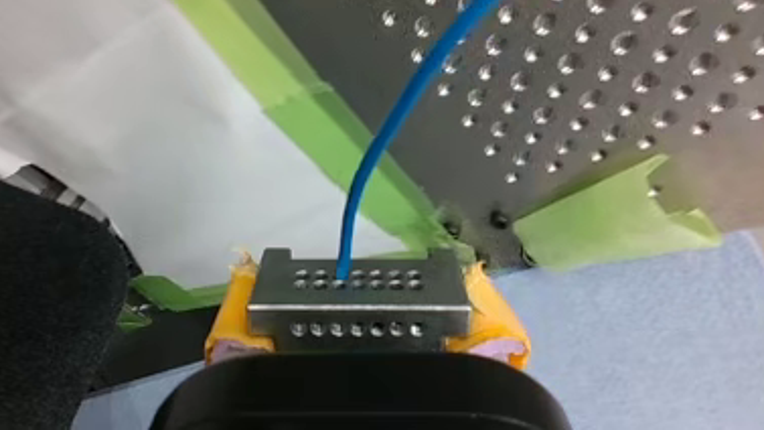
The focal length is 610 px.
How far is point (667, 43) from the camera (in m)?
0.217
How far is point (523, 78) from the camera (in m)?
0.248
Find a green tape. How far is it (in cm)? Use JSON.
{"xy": [608, 224], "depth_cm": 27.9}
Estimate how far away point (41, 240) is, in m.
0.486
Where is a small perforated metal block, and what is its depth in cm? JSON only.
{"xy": [390, 309], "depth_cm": 10.9}
